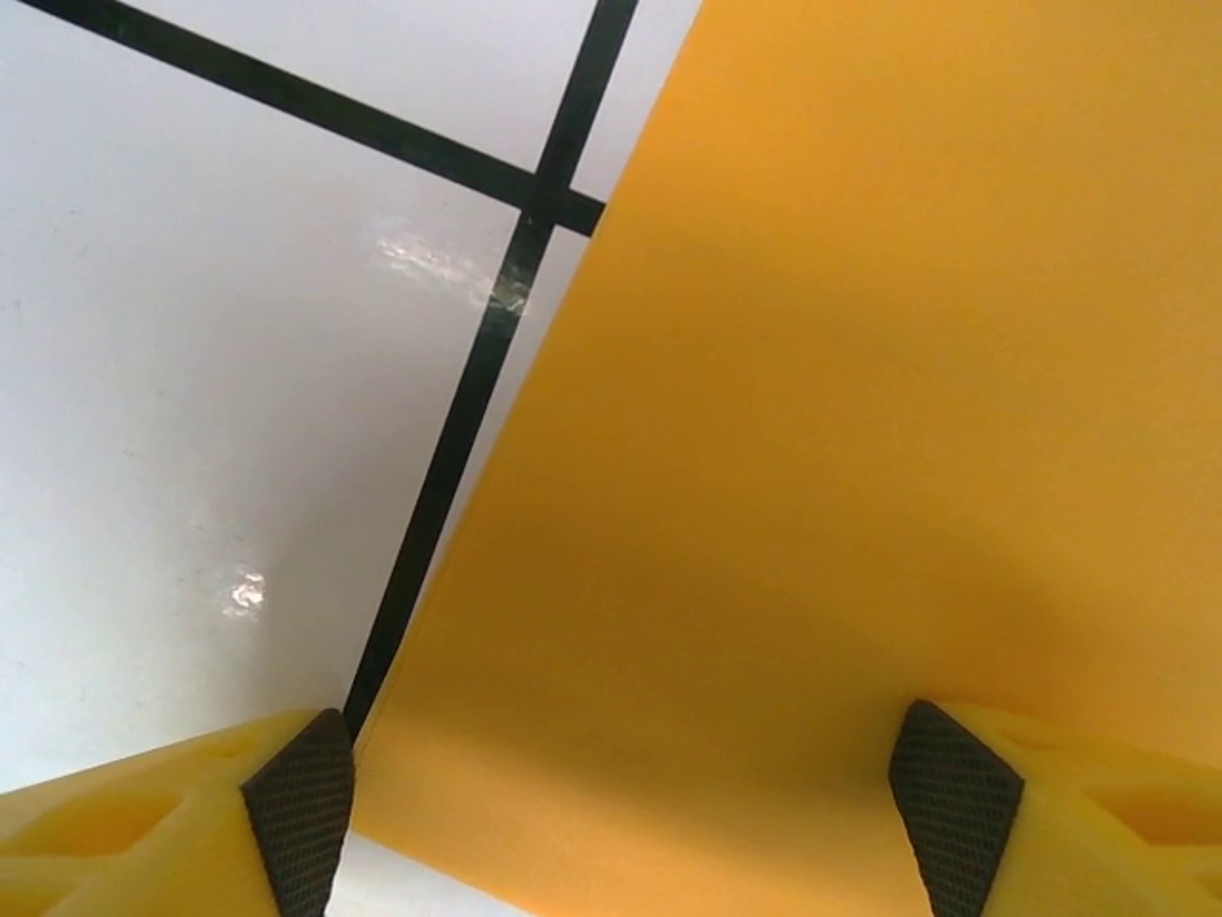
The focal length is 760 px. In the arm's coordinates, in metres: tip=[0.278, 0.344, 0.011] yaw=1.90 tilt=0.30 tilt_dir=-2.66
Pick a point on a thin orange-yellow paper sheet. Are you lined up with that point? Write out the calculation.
Thin orange-yellow paper sheet: at (860, 440)
Spot straight below the gripper: (627, 739)
Gap right in the picture ≈ 0.027 m
Gap up in the picture ≈ 0.037 m
Picture right, in the arm's axes = (cos(yaw), sin(yaw)) = (cos(1.90), sin(1.90)) = (-0.323, 0.946)
Picture up, in the arm's axes = (-sin(yaw), cos(yaw)) = (-0.946, -0.323)
Move = gap right × picture right + gap up × picture up = 0.027 × (-0.323, 0.946) + 0.037 × (-0.946, -0.323) = (-0.044, 0.014) m
Target = tip + move = (0.278, 0.344) + (-0.044, 0.014) = (0.234, 0.358) m
Length of the move = √((-0.044)² + 0.014²) = 0.046 m
Lined up (within 0.02 m)? 0.046 ≥ 0.02, so no
